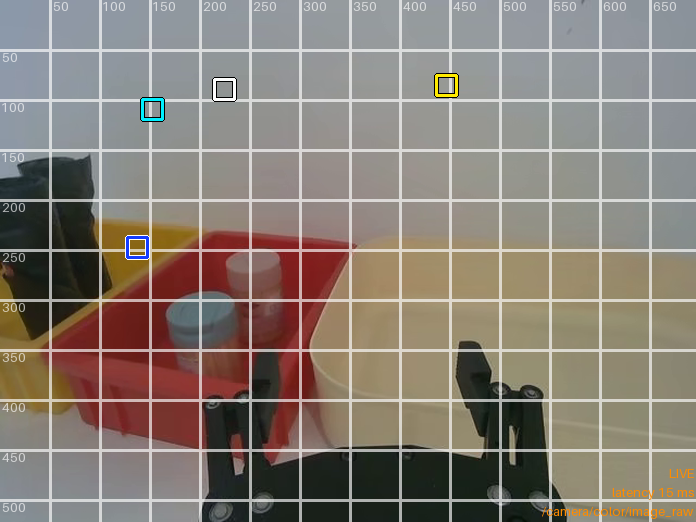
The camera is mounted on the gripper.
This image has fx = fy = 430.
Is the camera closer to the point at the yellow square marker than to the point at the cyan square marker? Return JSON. {"answer": true}
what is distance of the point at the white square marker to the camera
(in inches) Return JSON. {"answer_in": 20.2}
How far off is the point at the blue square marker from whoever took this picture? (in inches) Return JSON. {"answer_in": 20.8}
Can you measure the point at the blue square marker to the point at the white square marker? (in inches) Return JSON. {"answer_in": 8.7}
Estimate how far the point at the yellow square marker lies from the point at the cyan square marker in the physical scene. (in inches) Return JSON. {"answer_in": 14.3}
